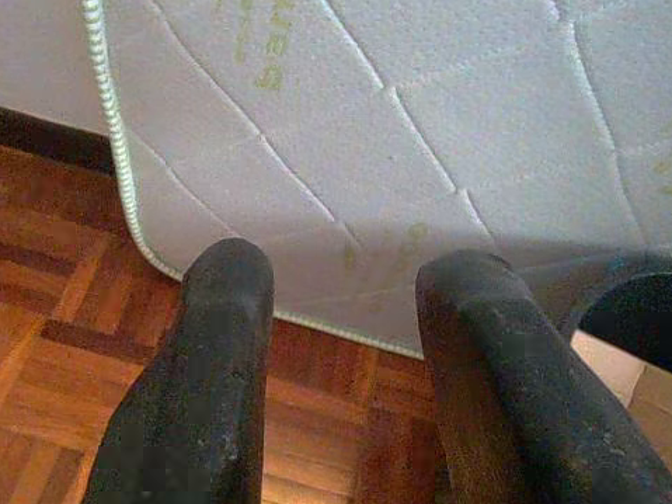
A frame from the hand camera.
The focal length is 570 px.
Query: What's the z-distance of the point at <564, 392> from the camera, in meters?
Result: Maybe 0.06 meters.
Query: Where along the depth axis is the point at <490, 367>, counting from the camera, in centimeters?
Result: It's 7 centimeters away.
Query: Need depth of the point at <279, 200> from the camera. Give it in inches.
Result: About 18 inches from the camera.
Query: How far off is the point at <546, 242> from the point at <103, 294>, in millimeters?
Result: Estimated: 475 millimeters.
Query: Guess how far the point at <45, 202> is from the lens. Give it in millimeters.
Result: It's 683 millimeters away.
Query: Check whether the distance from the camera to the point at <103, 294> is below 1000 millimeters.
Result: Yes
